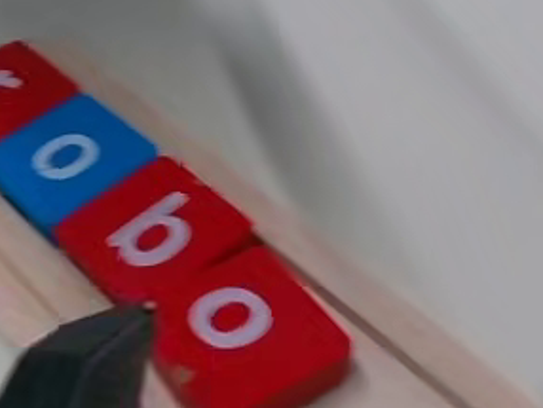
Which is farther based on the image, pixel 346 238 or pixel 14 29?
pixel 14 29

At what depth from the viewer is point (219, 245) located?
0.491ft

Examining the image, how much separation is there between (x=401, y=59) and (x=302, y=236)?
7.1 centimetres

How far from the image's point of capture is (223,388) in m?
0.13

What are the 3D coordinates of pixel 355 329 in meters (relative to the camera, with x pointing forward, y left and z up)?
(0.150, -0.017, -0.025)

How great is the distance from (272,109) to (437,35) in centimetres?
5.6

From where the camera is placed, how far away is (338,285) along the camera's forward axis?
15.7 centimetres

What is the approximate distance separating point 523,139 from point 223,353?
101 mm

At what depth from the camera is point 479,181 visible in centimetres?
18.0

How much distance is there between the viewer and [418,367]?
14.2 cm

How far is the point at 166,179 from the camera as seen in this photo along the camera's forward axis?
16.4 centimetres

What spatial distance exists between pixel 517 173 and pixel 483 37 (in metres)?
0.05

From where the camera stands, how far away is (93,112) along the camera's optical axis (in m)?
0.18

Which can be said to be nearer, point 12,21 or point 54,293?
point 54,293

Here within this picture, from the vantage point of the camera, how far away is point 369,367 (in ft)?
0.47

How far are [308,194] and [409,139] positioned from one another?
3.2 centimetres

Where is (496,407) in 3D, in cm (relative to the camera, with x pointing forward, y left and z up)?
(13.5, -4.2, -3.8)

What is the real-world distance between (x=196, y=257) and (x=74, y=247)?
2.6 centimetres

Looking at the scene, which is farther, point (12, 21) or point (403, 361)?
point (12, 21)

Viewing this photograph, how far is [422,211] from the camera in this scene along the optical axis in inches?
6.85

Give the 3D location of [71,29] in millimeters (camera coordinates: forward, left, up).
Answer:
(230, 60, 52)
